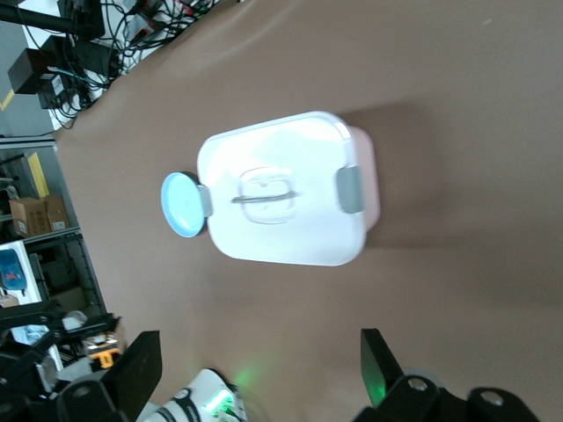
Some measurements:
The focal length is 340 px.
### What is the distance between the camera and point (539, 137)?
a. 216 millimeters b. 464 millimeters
b.

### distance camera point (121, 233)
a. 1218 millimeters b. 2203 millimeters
a.

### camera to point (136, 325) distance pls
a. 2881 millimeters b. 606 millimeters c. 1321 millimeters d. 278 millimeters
c.

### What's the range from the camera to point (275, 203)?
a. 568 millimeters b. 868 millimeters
a.

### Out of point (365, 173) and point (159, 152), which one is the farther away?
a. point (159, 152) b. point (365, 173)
a.

